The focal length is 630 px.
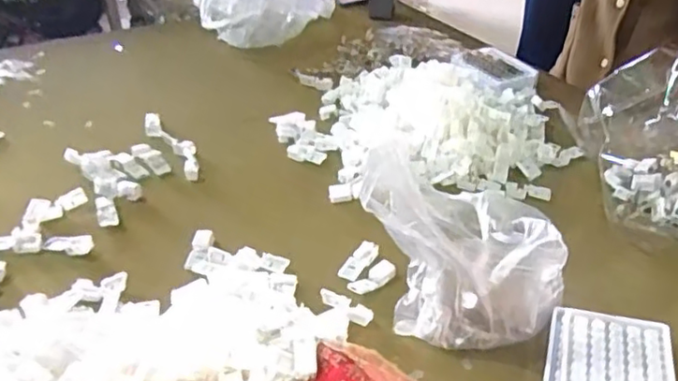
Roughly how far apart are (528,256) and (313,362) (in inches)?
7.87

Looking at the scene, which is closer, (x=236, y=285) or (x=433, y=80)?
(x=236, y=285)

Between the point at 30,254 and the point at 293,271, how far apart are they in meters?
0.279

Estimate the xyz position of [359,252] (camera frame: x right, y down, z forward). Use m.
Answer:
(0.022, 0.066, 0.680)

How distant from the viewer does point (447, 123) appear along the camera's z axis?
83.2 centimetres

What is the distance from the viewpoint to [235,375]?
504 mm

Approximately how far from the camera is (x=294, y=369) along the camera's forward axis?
1.705ft

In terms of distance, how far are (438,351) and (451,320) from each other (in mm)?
35

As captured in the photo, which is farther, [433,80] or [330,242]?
[433,80]

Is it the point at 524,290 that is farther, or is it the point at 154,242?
the point at 154,242

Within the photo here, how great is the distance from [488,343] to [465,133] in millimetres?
347

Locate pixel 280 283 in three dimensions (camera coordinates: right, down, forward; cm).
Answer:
(-5.6, 9.2, 63.3)

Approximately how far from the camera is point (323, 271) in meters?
0.654

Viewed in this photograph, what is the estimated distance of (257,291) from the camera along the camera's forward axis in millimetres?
616

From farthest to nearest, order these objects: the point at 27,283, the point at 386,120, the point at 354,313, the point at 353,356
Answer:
the point at 386,120
the point at 27,283
the point at 354,313
the point at 353,356

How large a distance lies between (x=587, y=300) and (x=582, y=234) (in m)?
0.115

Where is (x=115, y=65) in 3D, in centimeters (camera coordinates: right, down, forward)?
(-36.6, -20.7, 112.3)

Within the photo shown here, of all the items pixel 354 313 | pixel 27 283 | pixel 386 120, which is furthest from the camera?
pixel 386 120

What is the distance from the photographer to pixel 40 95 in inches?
40.80

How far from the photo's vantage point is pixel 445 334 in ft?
1.837

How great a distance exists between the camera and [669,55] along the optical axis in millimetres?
682

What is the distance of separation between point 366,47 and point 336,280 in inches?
23.07

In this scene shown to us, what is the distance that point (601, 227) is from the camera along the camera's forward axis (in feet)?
2.304
